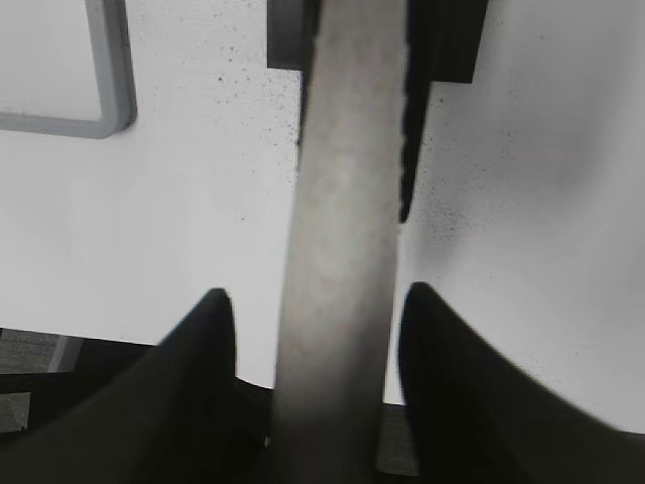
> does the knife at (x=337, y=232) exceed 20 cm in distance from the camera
No
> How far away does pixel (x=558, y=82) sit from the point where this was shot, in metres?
Around 0.186 m.
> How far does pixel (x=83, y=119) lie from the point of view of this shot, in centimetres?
About 20.6 cm from the camera.
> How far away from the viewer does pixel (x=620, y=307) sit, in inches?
Estimated at 9.3 in.
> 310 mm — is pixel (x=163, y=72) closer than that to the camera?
Yes
